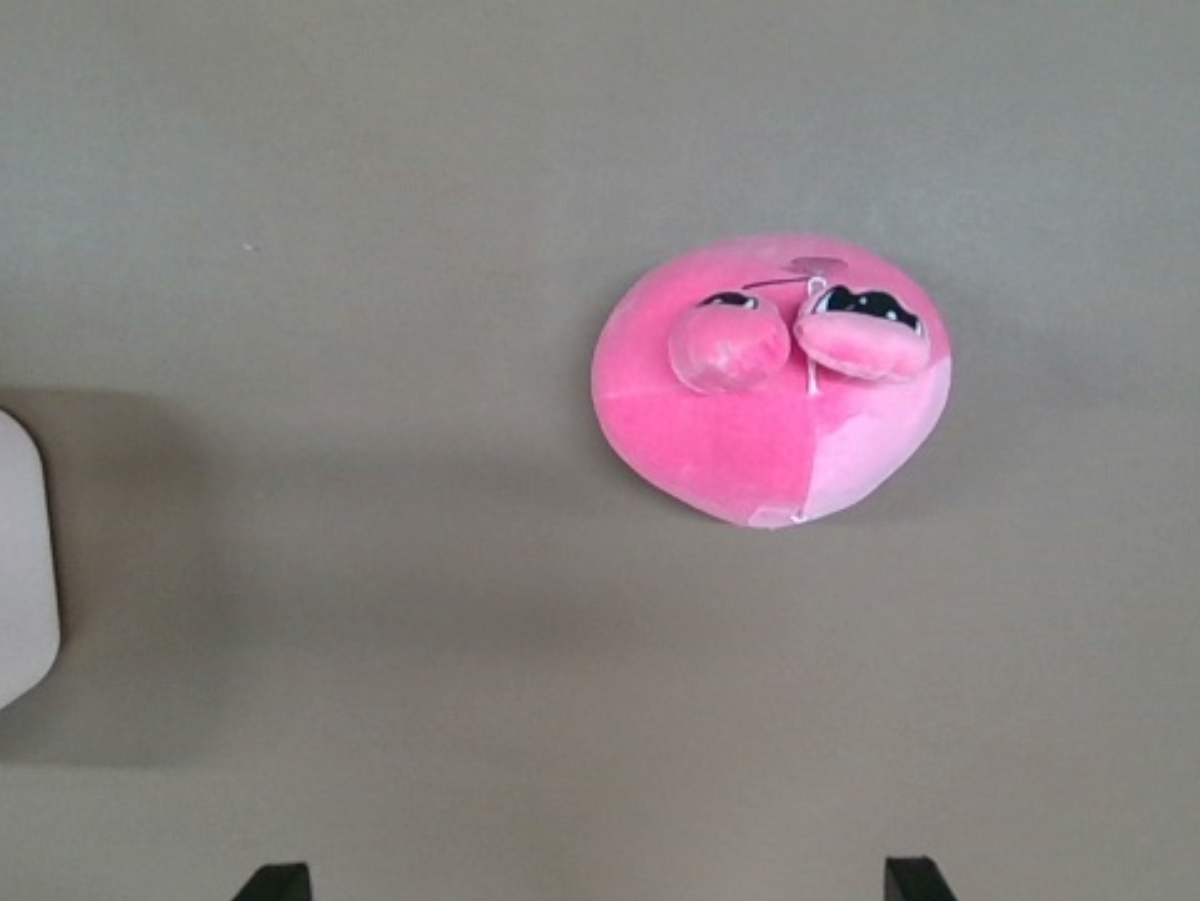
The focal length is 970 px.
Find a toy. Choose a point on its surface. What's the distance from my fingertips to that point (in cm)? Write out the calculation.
Where the fingertips would meet: pixel (601, 874), depth: about 16.4 cm
Toy: pixel (772, 370), depth: about 41.6 cm
Forward = object depth - fingertip depth = 41.6 - 16.4 = 25.2 cm
Right of the fingertips: about 5.7 cm
Down from the fingertips: about -12.5 cm
Total distance = sqrt(forward^2 + right^2 + down^2) = sqrt(25.2^2 + 5.7^2 + (-12.5)^2) = 28.7 cm
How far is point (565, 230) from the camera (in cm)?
57.5
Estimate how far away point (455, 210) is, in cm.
57.6
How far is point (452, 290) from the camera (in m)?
0.58
